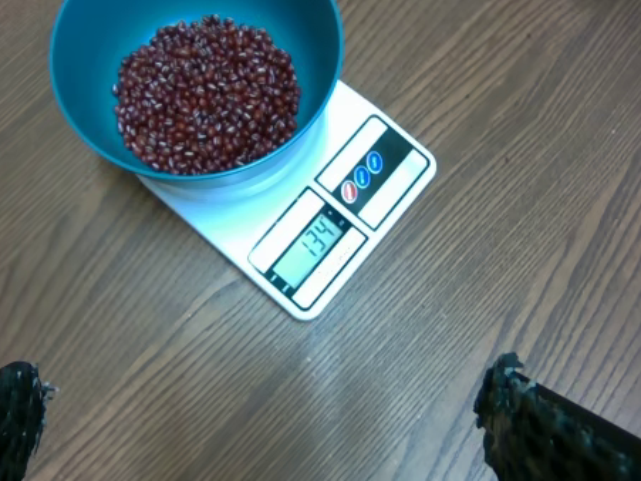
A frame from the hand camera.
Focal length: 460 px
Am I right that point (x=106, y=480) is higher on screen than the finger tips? no
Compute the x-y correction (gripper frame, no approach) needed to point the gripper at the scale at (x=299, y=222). right 0.022 m; down 0.065 m
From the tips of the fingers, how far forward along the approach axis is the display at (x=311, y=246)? 0.205 m
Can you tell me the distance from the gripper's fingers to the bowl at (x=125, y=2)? 0.289 m
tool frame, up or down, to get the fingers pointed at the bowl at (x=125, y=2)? up
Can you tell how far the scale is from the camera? 0.316 m
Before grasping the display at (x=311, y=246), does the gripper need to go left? no
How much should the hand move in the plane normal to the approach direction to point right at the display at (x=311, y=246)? right 0.031 m; down 0.078 m
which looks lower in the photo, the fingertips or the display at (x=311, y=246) the fingertips
